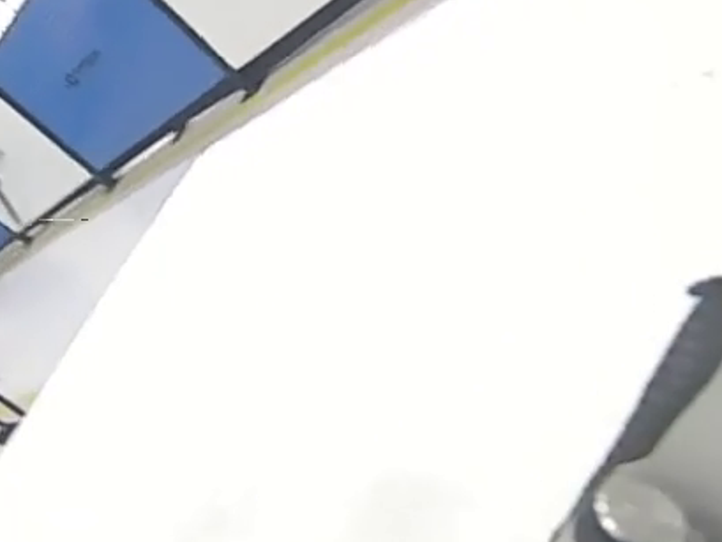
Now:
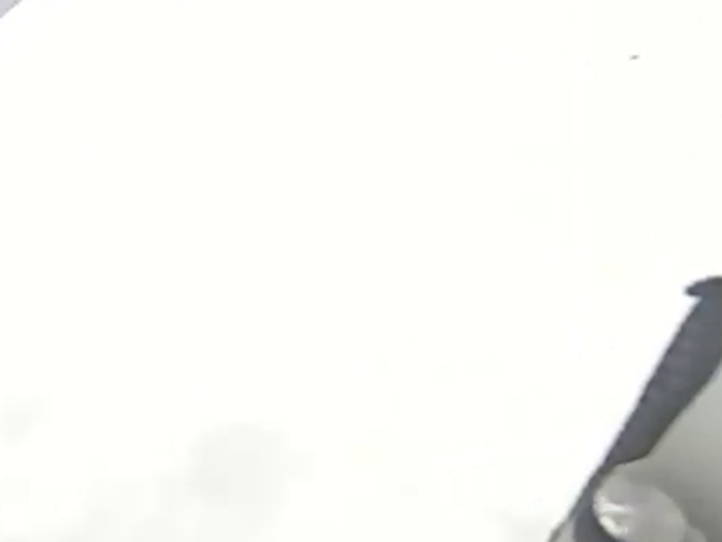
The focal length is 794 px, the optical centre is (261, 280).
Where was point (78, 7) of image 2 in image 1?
[224, 158]
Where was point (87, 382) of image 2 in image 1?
[268, 480]
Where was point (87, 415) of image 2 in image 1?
[271, 509]
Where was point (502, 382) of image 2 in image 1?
[618, 395]
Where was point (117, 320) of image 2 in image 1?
[286, 420]
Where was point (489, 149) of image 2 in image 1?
[580, 178]
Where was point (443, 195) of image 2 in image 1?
[544, 233]
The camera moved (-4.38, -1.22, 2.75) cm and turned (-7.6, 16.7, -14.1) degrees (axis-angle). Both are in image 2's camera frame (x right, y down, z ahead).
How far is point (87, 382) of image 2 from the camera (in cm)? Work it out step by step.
Same point in image 1: (268, 480)
Lens distortion: small
Corrected for the turn = (268, 480) rotated by (7.6, -16.7, 14.1) degrees = (-3, 345)
Disparity in x = -3 - 87 = -90 px
Pixels from centre = -3 - 261 = -264 px
Depth = (focal length * move right - pixels from centre * move ahead) / disparity = (794 * (-4.38) - (-264) * 2.75) / (-90) = (-3477.72 - (-726)) / (-90) = -2751.72 / (-90) = 30.6 cm
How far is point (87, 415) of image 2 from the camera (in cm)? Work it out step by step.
Same point in image 1: (271, 509)
Lens distortion: small
Corrected for the turn = (271, 509) rotated by (7.6, -16.7, 14.1) degrees = (-7, 374)
Disparity in x = -7 - 87 = -94 px
Pixels from centre = -7 - 261 = -268 px
Depth = (focal length * move right - pixels from centre * move ahead) / disparity = (794 * (-4.38) - (-268) * 2.75) / (-94) = (-3477.72 - (-737)) / (-94) = -2740.72 / (-94) = 29.2 cm
